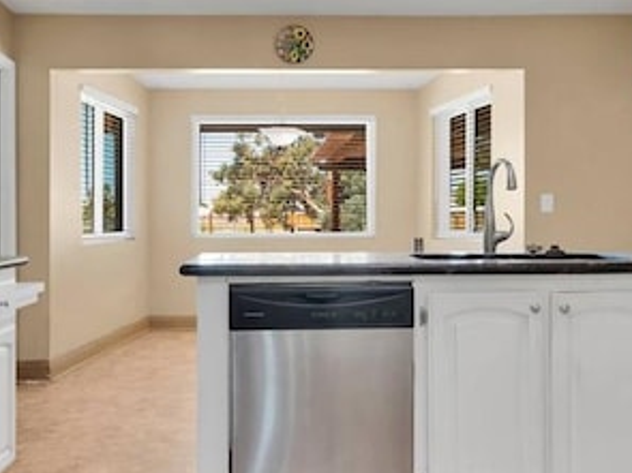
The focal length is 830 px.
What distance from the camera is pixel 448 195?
7.31 meters

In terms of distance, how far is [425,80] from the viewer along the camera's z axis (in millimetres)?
7673

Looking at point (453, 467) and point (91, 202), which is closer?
point (453, 467)

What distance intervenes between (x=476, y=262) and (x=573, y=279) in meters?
0.32

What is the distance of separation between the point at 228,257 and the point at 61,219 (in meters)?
3.29

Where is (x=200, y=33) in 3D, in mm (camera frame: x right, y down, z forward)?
(-746, -1314, 5493)

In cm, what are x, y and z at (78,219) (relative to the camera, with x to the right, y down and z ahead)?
(-176, -12, 621)

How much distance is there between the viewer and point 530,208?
5.39 meters

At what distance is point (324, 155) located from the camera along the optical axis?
8.28 meters

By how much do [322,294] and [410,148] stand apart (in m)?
5.71

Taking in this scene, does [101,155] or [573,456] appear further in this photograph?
[101,155]

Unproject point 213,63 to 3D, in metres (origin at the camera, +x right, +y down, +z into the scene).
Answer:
(-0.66, -1.12, 5.50)

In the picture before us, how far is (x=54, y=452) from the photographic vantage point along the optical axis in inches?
147

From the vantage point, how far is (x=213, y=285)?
2.64m

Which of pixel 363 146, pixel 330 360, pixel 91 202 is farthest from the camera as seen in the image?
pixel 363 146

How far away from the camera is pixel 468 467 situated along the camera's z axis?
2.63 metres

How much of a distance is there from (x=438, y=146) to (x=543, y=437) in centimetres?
514

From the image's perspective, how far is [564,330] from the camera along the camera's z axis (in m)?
2.64

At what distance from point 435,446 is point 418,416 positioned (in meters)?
0.11

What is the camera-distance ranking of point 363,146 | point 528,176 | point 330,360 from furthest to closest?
point 363,146 > point 528,176 > point 330,360

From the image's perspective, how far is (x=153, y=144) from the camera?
8171 mm

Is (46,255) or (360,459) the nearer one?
(360,459)

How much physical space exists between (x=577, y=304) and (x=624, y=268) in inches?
7.3
